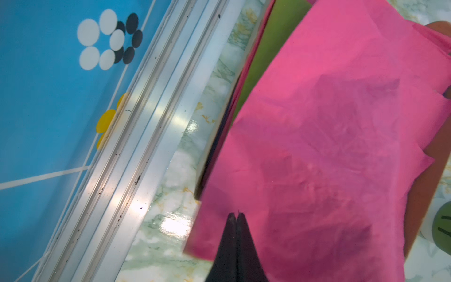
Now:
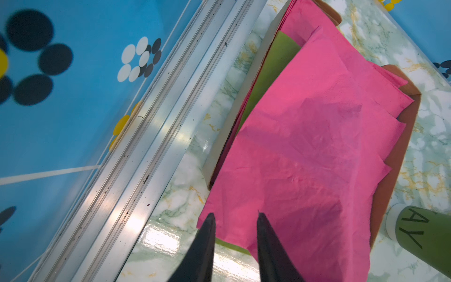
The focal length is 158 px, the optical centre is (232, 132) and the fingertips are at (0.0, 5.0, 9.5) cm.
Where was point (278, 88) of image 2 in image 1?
[284, 63]
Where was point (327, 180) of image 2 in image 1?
[356, 188]
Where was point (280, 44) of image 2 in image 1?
[285, 4]
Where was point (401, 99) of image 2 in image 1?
[450, 69]
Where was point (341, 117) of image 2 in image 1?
[372, 98]
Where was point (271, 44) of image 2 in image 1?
[273, 4]
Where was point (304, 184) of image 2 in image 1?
[322, 193]
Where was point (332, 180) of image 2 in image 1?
[363, 188]
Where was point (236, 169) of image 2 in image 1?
[231, 172]
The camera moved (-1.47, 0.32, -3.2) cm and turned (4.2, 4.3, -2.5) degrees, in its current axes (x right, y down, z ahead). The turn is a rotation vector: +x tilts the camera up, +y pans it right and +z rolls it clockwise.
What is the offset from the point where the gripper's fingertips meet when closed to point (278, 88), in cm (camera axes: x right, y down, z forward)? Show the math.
In image 1: (284, 63)
Lens distortion: small
With the camera's turn undone = (284, 63) rotated by (-4.2, -4.3, 2.5) degrees = (272, 80)
Shift in y = 80 - 88 = -8 px, too small to triangulate
Depth by eye ≈ 15.1 cm
Right of the camera ≈ 4.4 cm
Down from the camera ≈ -3.9 cm
Offset = (right, down, depth) - fingertips = (4.4, -3.9, 15.1) - (0.0, 5.0, 9.5) = (4.4, -8.9, 5.6) cm
If I closed now, would that point be between the fingertips? no
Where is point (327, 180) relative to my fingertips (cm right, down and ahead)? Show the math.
In image 1: (356, 188)
Lens distortion: small
With the camera's turn undone = (356, 188) rotated by (-4.2, -4.3, 2.5) degrees = (338, 203)
Shift in y = 203 - 180 = 23 px
Pixels from centre = 203 - 132 = 71 px
Depth = (focal length * move down - pixels from centre * move ahead) / shift = (158 * 0.32 - 71 * (-3.2)) / 23 = (50.56 - (-227.2)) / 23 = 277.76 / 23 = 12.1 cm
Right of the camera ≈ 7.3 cm
Down from the camera ≈ 3.4 cm
Offset = (right, down, depth) - fingertips = (7.3, 3.4, 12.1) - (0.0, 5.0, 9.5) = (7.3, -1.6, 2.6) cm
If I closed now, would that point be between the fingertips? no
